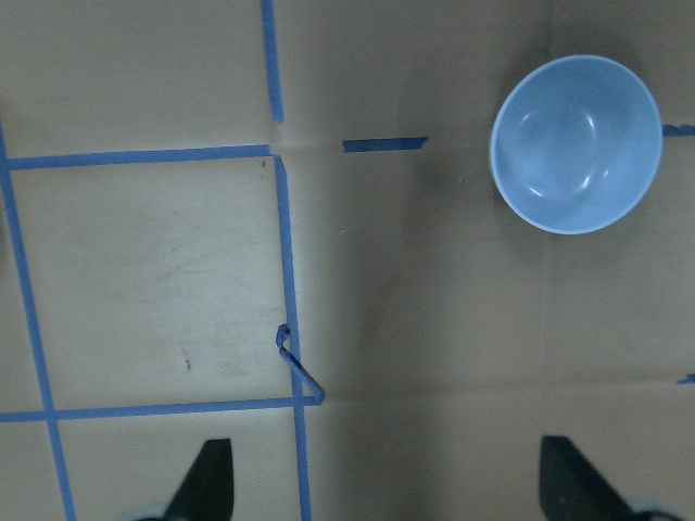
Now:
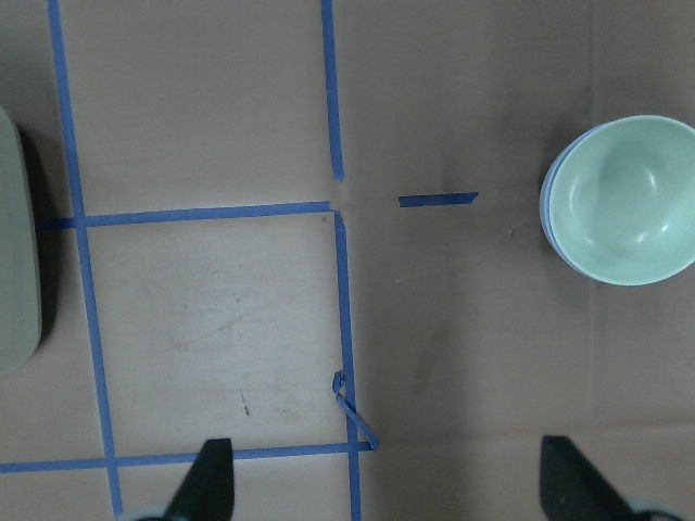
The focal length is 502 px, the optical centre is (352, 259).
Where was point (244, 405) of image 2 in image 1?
[185, 358]
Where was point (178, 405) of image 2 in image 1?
[116, 358]
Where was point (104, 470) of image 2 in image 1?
[44, 423]
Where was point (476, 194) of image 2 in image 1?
[425, 139]
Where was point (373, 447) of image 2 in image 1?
[318, 402]
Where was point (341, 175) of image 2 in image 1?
[280, 117]
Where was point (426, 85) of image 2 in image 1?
[371, 18]
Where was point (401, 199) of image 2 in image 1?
[345, 143]
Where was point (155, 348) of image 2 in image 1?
[90, 300]
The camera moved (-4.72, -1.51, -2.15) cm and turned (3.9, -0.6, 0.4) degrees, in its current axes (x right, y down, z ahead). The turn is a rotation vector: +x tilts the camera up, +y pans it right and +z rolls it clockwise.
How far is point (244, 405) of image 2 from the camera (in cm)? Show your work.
Match in image 1: (185, 358)
Lens distortion: small
Without the rotation = (185, 358) rotated by (-3.9, 0.6, -0.4) degrees = (189, 395)
Shift in x = 189 − 244 = -55 px
Pixels from centre = 189 − 352 = -163 px
Depth = (focal length × move right − pixels from centre × move ahead) ÷ shift = (502 × (-4.72) − (-163) × (-2.15)) ÷ (-55) = (-2369.44 − 350.45) ÷ (-55) = -2719.89 ÷ (-55) = 49.5 cm
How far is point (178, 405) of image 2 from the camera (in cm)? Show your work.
Match in image 1: (116, 358)
Lens distortion: small
Without the rotation = (116, 358) rotated by (-3.9, 0.6, -0.4) degrees = (119, 395)
Shift in x = 119 − 178 = -59 px
Pixels from centre = 119 − 352 = -233 px
Depth = (focal length × move right − pixels from centre × move ahead) ÷ shift = (502 × (-4.72) − (-233) × (-2.15)) ÷ (-59) = (-2369.44 − 500.95) ÷ (-59) = -2870.39 ÷ (-59) = 48.7 cm
